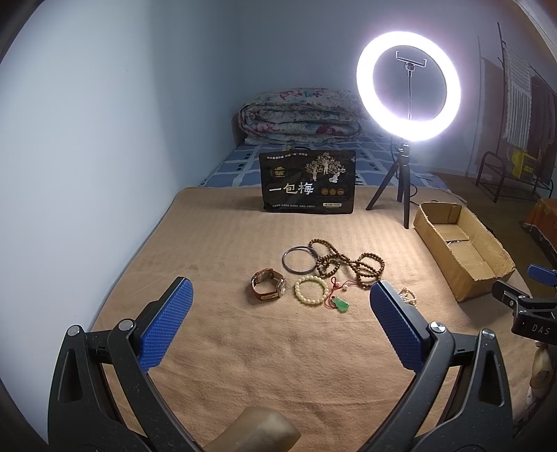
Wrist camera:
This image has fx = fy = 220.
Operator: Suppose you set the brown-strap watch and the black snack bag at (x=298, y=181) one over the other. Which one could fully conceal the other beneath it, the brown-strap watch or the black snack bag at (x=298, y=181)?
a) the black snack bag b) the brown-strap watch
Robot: a
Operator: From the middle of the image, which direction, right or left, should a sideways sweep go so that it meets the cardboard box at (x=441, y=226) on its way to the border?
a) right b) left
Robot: a
